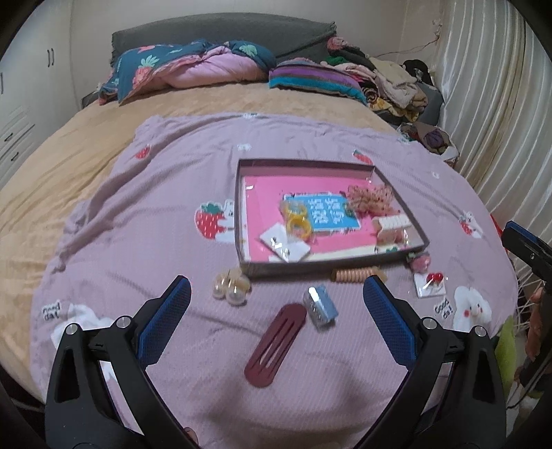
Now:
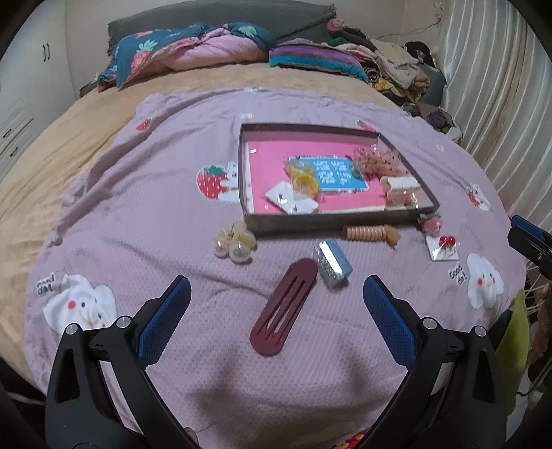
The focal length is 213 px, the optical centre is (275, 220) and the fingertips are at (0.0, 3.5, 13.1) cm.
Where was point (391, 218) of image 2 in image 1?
[379, 260]
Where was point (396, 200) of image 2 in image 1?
[386, 238]
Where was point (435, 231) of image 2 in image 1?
[423, 269]
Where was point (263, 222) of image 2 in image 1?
[257, 268]
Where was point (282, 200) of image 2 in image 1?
[275, 244]
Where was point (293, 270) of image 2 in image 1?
[284, 313]
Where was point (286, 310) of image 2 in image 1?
[277, 347]
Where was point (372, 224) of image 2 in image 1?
[361, 267]
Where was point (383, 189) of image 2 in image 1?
[375, 228]
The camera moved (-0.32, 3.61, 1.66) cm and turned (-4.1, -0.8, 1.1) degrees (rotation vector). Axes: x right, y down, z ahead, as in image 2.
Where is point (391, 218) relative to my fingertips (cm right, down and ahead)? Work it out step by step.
Same point in image 1: (379, 260)
Lens distortion: too large to triangulate
Depth by eye ≈ 25.7 cm
Right of the camera ≈ 15.6 cm
Down from the camera ≈ -0.2 cm
From the fingertips = (right, down, depth) − fingertips = (15.6, -0.2, 25.7) − (0.0, 3.5, 13.1) = (15.6, -3.7, 12.6) cm
Between the fingers? no
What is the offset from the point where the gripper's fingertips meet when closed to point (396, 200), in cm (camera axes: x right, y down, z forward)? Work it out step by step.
Same point in image 1: (386, 238)
Lens distortion: too large to triangulate
Depth by eye ≈ 29.8 cm
Right of the camera ≈ 19.2 cm
Down from the camera ≈ -3.2 cm
From the fingertips = (right, down, depth) − fingertips = (19.2, -3.2, 29.8) − (0.0, 3.5, 13.1) = (19.2, -6.7, 16.7) cm
Between the fingers? no
